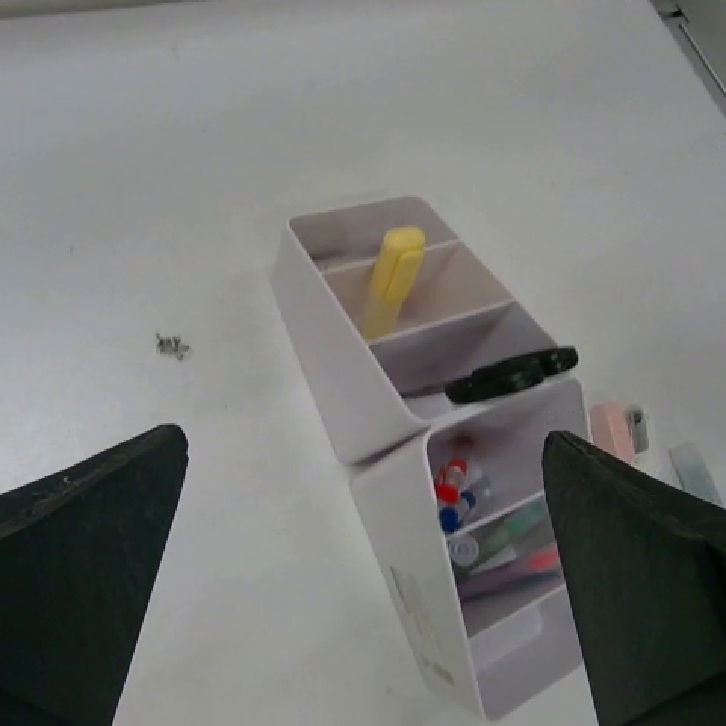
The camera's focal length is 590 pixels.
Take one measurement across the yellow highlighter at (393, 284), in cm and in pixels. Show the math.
Real span: about 2.3 cm
Opposite edges: (372, 276), (410, 290)
Span in the image = sqrt((410 - 372)^2 + (290 - 276)^2) = 40 px
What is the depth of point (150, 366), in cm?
35.9
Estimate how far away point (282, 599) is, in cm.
34.3
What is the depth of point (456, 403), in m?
0.281
